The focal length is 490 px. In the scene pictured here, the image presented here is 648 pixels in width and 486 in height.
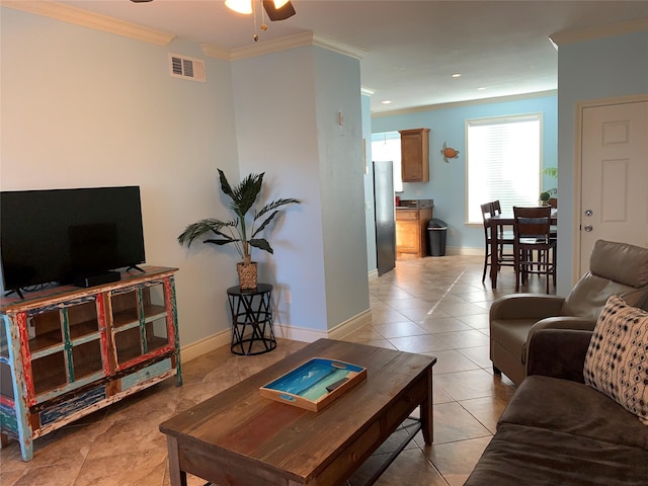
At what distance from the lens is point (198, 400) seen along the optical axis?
3.21 meters

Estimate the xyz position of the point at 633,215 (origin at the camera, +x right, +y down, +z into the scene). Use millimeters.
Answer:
(2659, -239, 4207)

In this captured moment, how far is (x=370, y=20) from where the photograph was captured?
11.7 feet

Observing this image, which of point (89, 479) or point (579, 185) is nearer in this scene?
point (89, 479)

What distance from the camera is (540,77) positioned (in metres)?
6.14

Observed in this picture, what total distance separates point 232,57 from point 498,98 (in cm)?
503

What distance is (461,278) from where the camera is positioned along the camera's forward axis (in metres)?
6.47

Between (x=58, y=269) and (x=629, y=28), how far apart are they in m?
4.59

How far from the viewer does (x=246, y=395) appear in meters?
2.11

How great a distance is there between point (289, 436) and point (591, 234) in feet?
12.2

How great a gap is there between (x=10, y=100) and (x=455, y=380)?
3213 millimetres

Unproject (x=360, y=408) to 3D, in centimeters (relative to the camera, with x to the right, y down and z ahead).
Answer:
(15, 66, 195)

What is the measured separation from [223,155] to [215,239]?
728 millimetres

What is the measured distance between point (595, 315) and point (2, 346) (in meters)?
3.18

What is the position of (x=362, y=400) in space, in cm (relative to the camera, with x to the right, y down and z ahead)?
(16, 65, 202)

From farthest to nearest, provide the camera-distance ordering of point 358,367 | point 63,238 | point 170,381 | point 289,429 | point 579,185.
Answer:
point 579,185 → point 170,381 → point 63,238 → point 358,367 → point 289,429

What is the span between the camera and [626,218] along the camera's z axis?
424 centimetres

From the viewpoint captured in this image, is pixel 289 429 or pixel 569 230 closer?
pixel 289 429

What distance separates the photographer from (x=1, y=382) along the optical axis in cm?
263

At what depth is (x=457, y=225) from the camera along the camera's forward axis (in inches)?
331

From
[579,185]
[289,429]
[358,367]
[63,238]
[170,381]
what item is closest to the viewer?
[289,429]

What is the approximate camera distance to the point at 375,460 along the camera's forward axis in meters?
2.40

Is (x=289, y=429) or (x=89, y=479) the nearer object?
(x=289, y=429)
